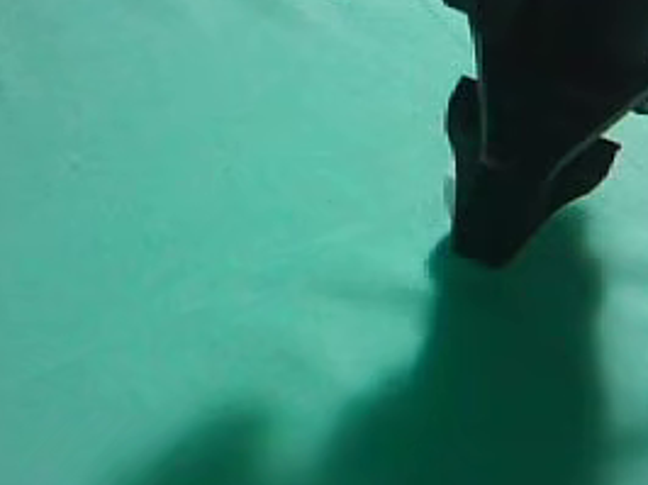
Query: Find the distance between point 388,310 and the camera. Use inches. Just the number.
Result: 17.2
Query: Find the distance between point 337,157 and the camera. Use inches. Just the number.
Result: 20.0
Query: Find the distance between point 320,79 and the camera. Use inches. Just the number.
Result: 21.7
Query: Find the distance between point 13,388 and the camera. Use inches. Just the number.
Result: 17.2
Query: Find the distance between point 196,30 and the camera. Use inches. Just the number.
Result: 23.5
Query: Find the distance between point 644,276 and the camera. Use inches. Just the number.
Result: 16.9
